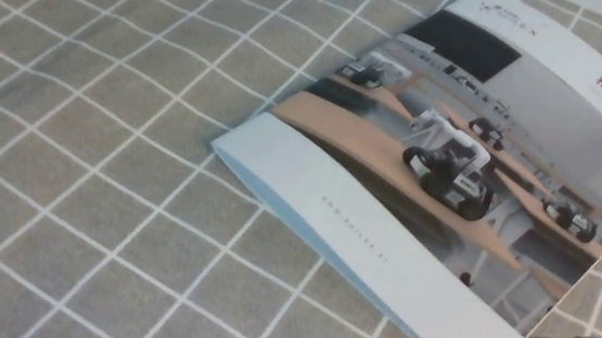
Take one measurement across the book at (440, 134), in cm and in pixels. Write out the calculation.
True span ≈ 20.6 cm
Opposite edges: (357, 58), (587, 270)
Span in the image = √((587 − 357)² + (270 − 58)²) = 313 px
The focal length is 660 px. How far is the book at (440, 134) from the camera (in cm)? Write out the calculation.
Depth = focal length × true span / span in the image = 660 × 20.6 / 313 = 43.4 cm
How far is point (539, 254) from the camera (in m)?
0.394
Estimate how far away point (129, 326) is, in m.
0.337
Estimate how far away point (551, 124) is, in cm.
45.6
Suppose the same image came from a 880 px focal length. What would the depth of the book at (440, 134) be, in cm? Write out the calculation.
Depth = focal length × true span / span in the image = 880 × 20.6 / 313 = 57.9 cm
